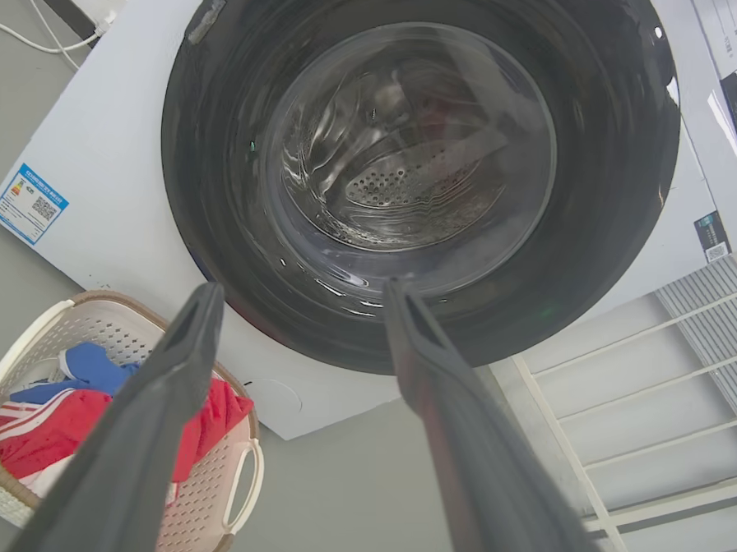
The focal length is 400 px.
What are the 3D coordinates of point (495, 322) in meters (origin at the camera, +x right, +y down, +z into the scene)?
(0.147, 0.055, 0.495)

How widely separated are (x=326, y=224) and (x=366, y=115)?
0.147m

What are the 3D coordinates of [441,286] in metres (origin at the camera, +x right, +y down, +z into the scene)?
(0.089, 0.013, 0.519)

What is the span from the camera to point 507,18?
336mm

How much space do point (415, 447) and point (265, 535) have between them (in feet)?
2.046

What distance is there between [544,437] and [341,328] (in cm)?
185.4

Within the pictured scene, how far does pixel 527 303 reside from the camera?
480 millimetres

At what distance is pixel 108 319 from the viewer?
47.1 cm

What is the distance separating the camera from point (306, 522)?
0.726 m

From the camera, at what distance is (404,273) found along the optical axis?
21.23 inches

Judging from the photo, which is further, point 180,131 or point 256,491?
point 256,491

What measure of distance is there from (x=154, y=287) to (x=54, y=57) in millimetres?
651

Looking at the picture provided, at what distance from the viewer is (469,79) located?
397 millimetres

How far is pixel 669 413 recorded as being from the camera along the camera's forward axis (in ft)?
5.840

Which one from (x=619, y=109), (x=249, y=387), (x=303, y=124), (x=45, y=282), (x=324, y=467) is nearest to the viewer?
(x=619, y=109)

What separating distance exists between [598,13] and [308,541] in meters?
0.836

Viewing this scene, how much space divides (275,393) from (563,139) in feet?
1.777

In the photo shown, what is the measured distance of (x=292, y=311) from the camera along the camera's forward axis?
1.617 feet

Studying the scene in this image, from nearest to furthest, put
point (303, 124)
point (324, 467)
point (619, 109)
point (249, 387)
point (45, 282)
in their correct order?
1. point (619, 109)
2. point (303, 124)
3. point (45, 282)
4. point (249, 387)
5. point (324, 467)

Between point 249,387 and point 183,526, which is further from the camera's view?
point 249,387

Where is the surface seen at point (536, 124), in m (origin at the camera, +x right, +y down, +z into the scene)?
(0.160, -0.146, 0.400)

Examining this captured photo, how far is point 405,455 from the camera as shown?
3.670 feet

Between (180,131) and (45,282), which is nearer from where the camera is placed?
(180,131)
